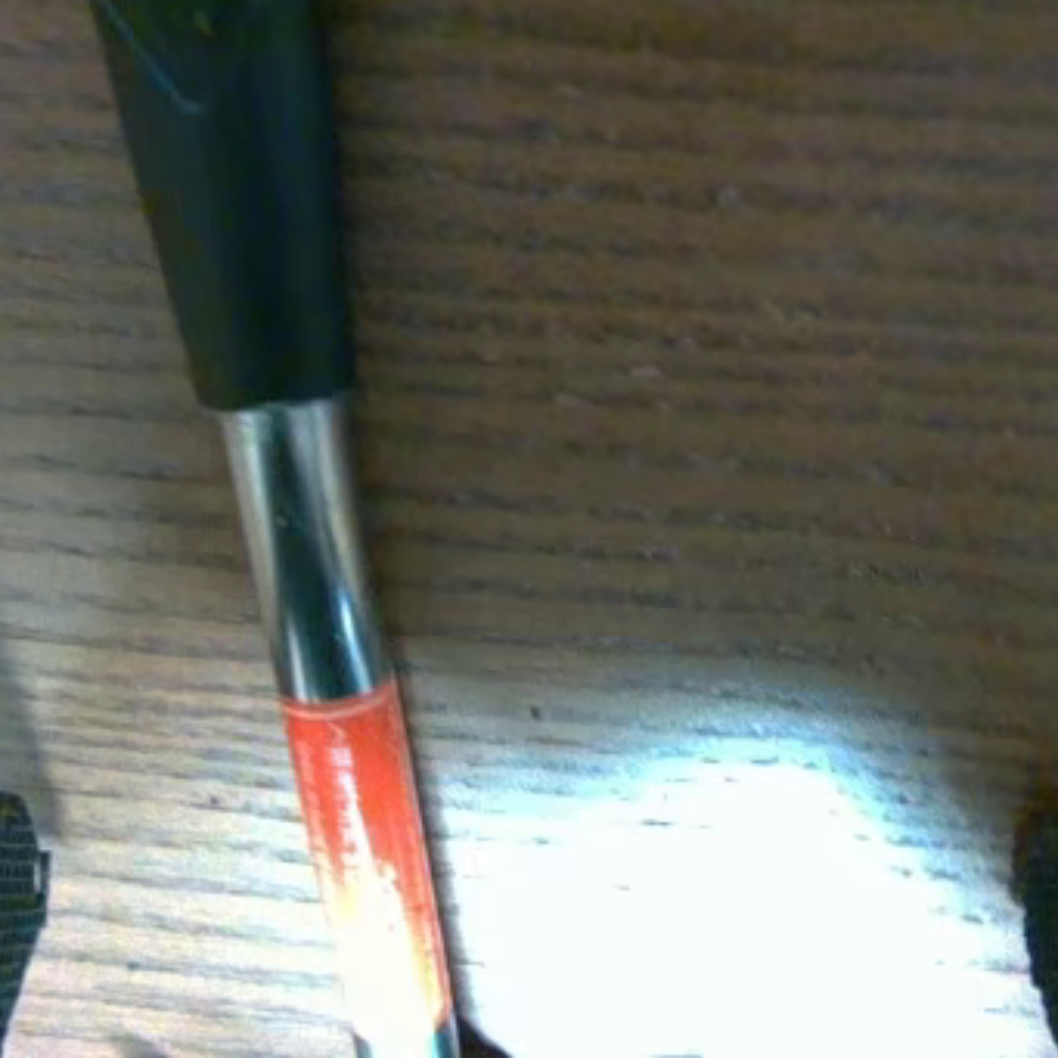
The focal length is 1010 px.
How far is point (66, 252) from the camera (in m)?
0.084
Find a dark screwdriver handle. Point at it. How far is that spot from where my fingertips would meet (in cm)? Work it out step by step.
Where the fingertips would meet: at (528, 857), depth ≈ 9.5 cm
Dark screwdriver handle: at (203, 7), depth ≈ 6.6 cm
Forward = object depth − fingertip depth = 6.6 − 9.5 = -2.9 cm
Right of the fingertips ≈ -2.1 cm
Down from the fingertips ≈ -6.6 cm
Straight-line distance = √(forward² + right² + down²) = √((-2.9)² + (-2.1)² + (-6.6)²) = 7.5 cm
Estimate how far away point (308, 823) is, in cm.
8.7
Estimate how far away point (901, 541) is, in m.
0.087
